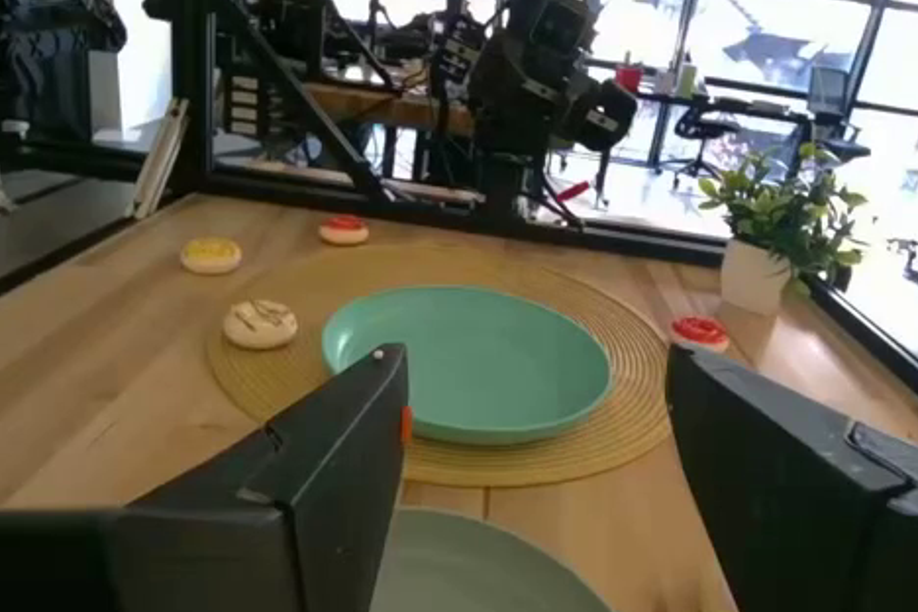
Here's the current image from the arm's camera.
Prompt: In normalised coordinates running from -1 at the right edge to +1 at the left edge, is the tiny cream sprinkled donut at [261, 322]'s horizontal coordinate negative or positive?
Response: positive

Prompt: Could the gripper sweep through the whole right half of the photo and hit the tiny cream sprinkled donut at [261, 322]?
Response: no

